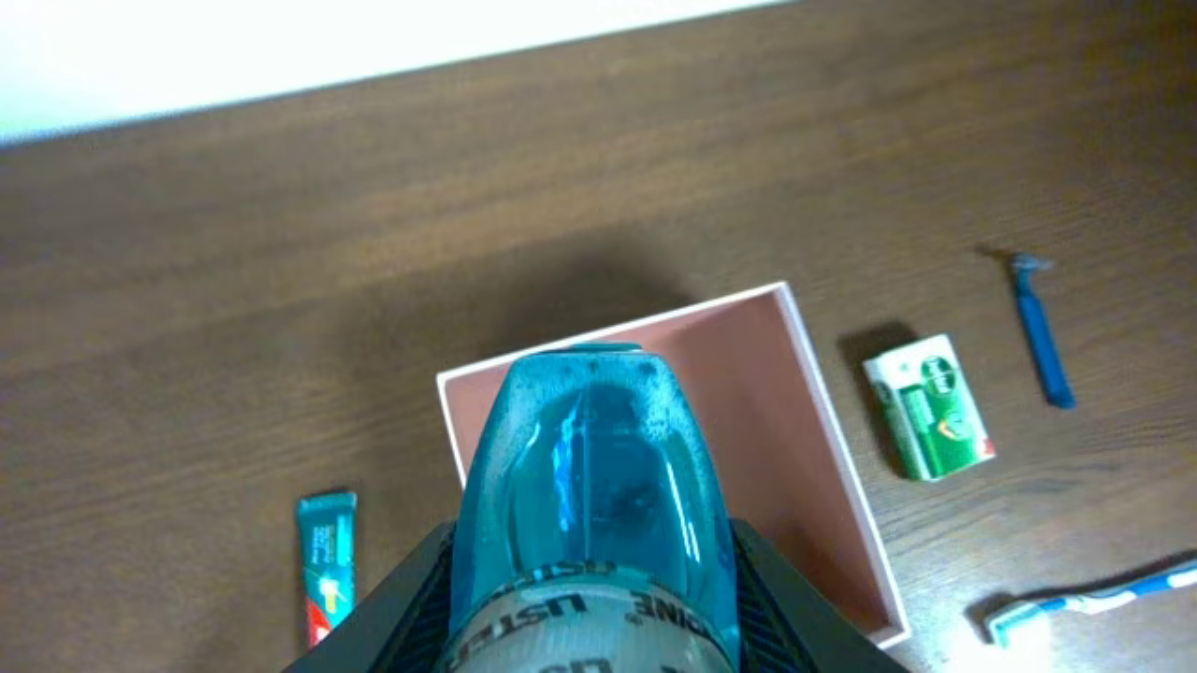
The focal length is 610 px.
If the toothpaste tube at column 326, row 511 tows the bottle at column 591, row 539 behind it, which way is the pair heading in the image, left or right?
left
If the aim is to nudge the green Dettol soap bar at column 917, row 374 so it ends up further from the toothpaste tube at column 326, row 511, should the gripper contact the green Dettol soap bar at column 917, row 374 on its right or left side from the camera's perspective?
left
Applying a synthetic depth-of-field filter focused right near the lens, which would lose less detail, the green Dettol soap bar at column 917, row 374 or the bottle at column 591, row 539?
the bottle
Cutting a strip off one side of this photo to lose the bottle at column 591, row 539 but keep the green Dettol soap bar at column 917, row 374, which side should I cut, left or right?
left
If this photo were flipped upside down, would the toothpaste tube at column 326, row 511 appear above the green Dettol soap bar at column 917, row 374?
yes
